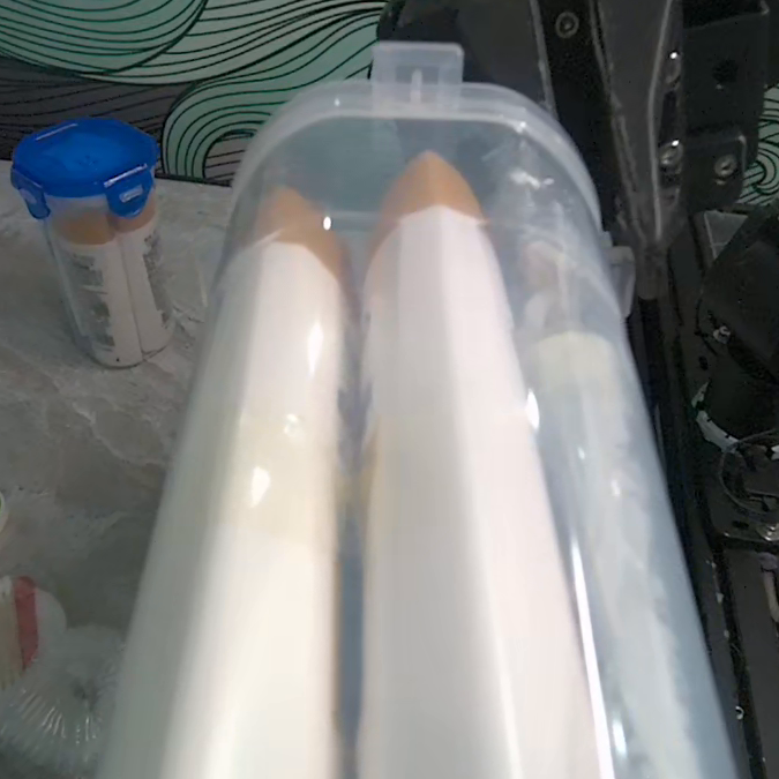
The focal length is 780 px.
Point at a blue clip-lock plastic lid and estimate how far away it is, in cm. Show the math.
Position in the image: (82, 159)
Opposite edges: (11, 169), (154, 166)
Size in the image = sqrt((154 - 11)^2 + (169 - 166)^2) = 143 px
Physical size: about 8.5 cm
Depth = focal length * physical size / size in the image = 780 * 8.5 / 143 = 46.4 cm
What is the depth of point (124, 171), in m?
0.487
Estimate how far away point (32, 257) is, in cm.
66.4
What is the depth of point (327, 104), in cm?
13.4
